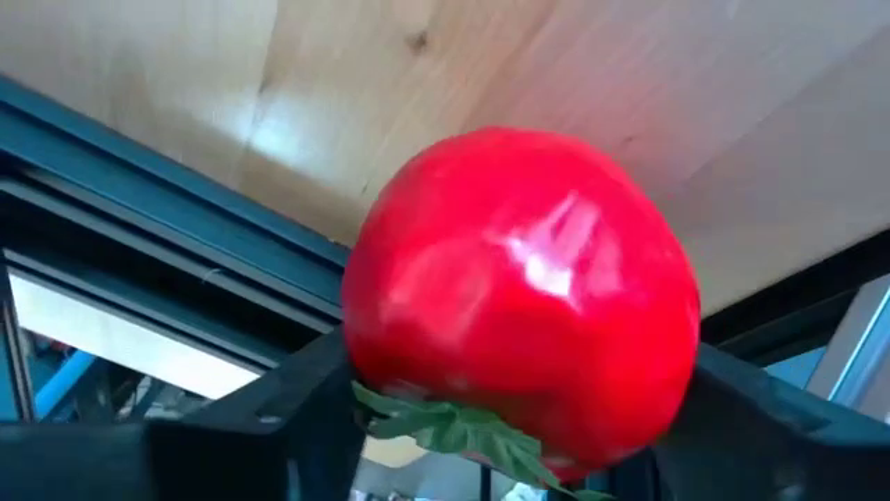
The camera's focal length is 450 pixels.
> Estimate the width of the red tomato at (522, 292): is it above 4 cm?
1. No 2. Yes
2
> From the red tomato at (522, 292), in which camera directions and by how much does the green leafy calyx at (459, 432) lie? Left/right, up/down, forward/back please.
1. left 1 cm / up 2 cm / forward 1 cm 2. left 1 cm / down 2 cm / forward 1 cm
2
